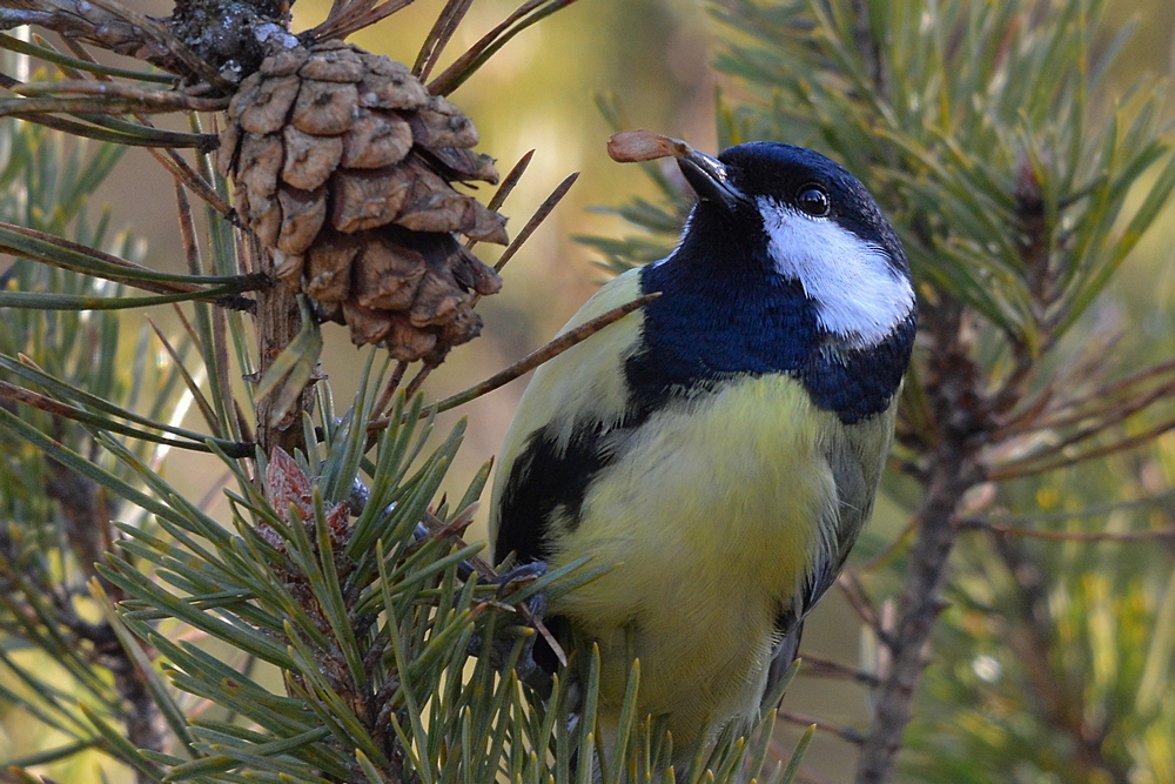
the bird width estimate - 63 mm
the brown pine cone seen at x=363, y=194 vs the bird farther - the bird
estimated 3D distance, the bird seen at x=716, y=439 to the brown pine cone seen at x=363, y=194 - 99 mm
